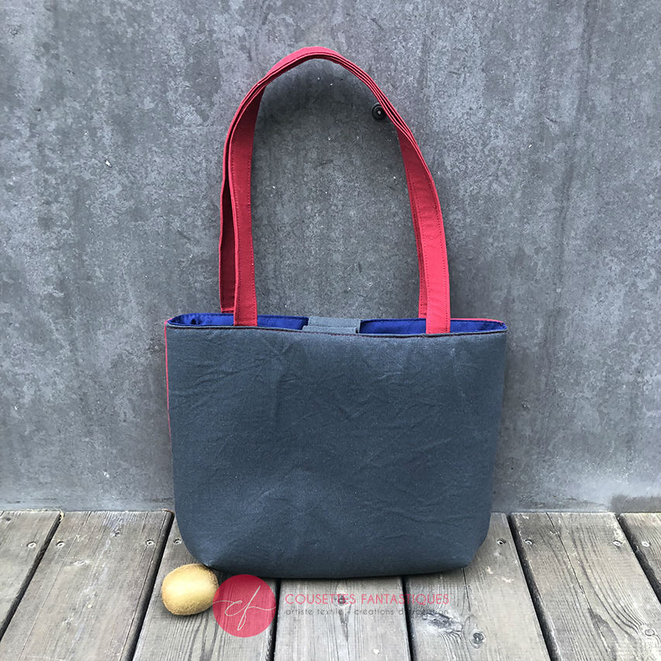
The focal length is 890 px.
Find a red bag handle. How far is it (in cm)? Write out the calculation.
Pixel: (242, 215)
Edges: (223, 170), (444, 247)
Apparent size = √((444 − 223)² + (247 − 170)²) = 234 px
Real size ≈ 26.5 cm
Distance = focal length × real size ÷ apparent size = 890 × 26.5 ÷ 234 = 100.8 cm
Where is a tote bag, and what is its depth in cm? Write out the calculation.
Pixel: (332, 408)
Edges: (293, 56), (351, 575)
Apparent size = √((351 − 293)² + (575 − 56)²) = 522 px
Real size ≈ 58.8 cm
Distance = focal length × real size ÷ apparent size = 890 × 58.8 ÷ 522 = 100.3 cm
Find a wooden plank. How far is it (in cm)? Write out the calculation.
Pixel: (342, 621)
Edges: (278, 621), (405, 621)
Apparent size = 405 − 278 = 127 px
Real size ≈ 14.1 cm
Distance = focal length × real size ÷ apparent size = 890 × 14.1 ÷ 127 = 98.8 cm
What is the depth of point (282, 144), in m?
1.03
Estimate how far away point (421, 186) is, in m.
1.01
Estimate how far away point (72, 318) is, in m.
1.08
